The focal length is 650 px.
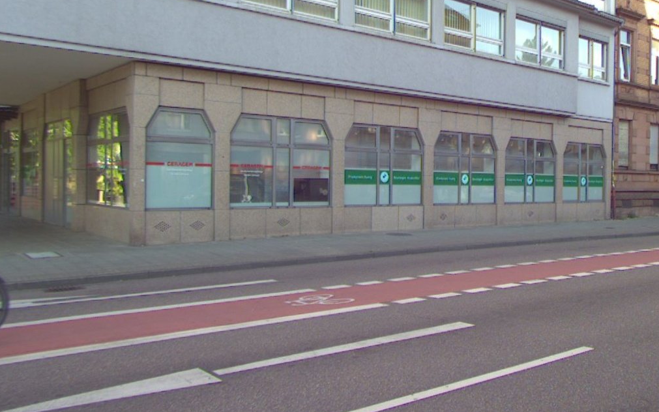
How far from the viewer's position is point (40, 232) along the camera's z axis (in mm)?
17549

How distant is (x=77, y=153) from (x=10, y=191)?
10.6 m

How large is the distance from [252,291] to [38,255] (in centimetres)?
542

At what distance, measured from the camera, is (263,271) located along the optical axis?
479 inches

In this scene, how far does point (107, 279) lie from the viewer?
11.5 meters

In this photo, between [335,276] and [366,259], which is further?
[366,259]

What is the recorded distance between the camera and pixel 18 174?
2538 centimetres

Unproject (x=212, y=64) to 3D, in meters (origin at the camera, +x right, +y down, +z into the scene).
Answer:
(-2.68, -3.19, 15.50)

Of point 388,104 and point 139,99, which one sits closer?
point 139,99

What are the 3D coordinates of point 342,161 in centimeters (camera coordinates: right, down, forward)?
(39, -118, 1799)

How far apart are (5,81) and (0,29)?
21.8 ft

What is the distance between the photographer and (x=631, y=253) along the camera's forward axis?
14286 mm

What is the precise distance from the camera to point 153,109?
49.8ft

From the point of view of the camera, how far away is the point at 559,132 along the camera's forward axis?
925 inches

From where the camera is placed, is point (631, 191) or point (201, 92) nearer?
point (201, 92)

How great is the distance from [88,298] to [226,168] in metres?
6.90

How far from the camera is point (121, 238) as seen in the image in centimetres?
1580

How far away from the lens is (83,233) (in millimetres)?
17218

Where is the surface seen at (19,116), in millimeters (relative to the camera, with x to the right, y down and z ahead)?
(-11103, -3153, 25099)

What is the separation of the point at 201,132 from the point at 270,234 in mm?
3041

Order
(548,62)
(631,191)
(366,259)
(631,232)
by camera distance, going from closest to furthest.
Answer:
(366,259) < (631,232) < (548,62) < (631,191)

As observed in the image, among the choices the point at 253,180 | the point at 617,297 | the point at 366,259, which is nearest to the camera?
the point at 617,297

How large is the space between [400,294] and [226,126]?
329 inches
